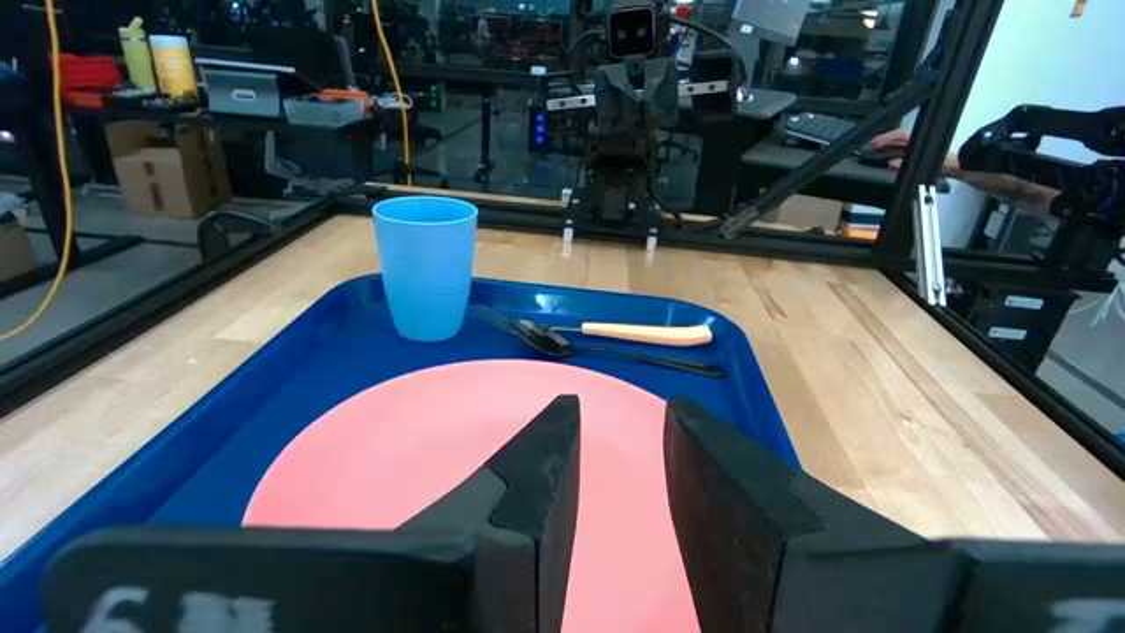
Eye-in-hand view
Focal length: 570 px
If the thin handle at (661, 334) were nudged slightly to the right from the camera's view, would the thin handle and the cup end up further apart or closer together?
Further apart.
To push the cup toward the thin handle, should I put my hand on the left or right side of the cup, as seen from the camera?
Left.
